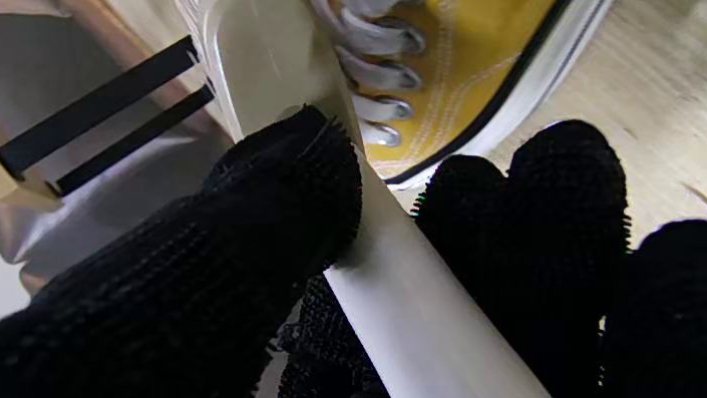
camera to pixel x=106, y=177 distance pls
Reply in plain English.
By my estimate, pixel x=106, y=177 is 467mm from the camera.
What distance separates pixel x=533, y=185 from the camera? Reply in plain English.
Looking through the camera, pixel x=533, y=185 is about 87mm away.
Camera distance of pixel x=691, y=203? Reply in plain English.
Along the camera's viewing axis, pixel x=691, y=203 is 148mm out.
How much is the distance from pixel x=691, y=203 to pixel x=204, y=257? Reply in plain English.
The segment joining pixel x=691, y=203 and pixel x=204, y=257 has a length of 137mm.
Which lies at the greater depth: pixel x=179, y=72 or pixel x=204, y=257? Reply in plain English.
Comparing how far pixel x=179, y=72 and pixel x=204, y=257 are from the camera, the farther is pixel x=179, y=72.
